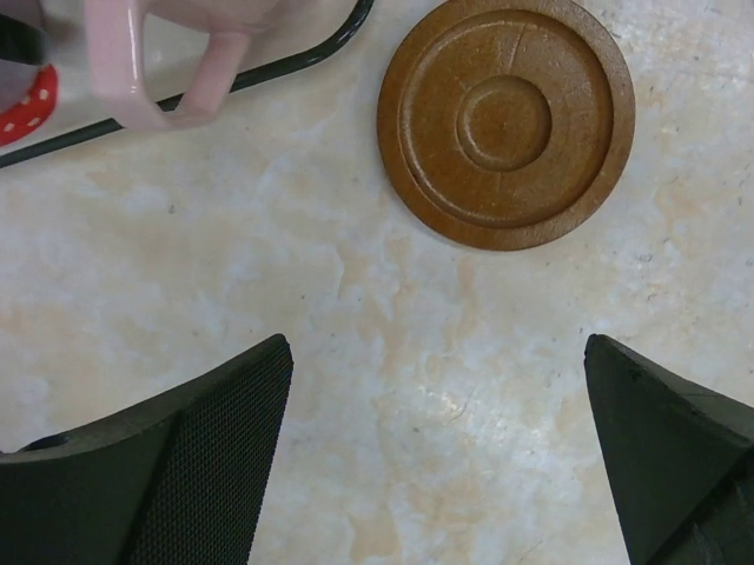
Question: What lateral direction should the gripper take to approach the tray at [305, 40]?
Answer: Left.

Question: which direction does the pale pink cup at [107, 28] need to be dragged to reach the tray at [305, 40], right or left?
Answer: Right.

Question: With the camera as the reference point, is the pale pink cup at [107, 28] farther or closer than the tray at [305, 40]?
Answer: Closer.

